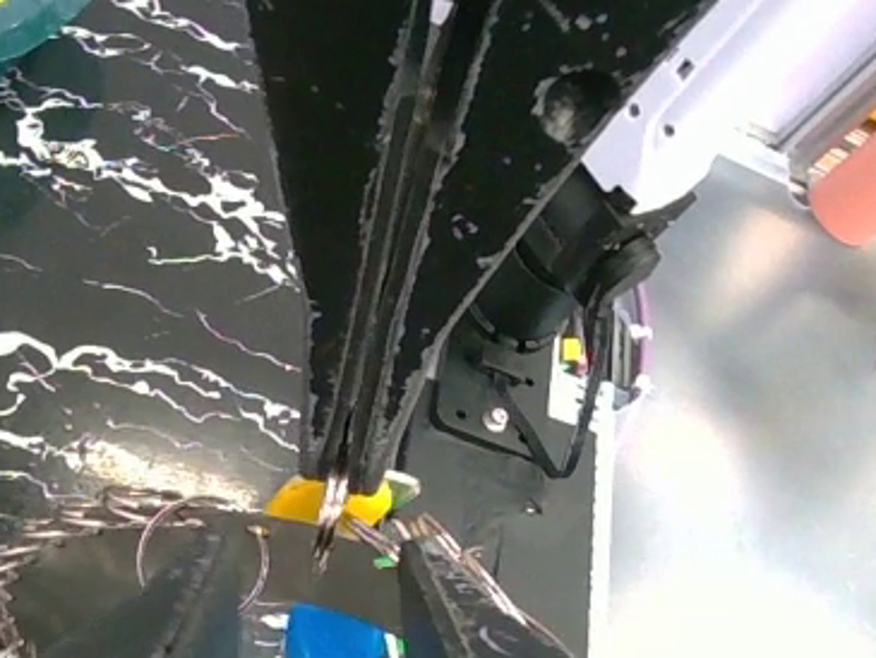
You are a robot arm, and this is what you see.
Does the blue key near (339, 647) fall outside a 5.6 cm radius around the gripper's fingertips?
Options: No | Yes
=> No
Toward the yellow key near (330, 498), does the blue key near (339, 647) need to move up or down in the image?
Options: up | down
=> up
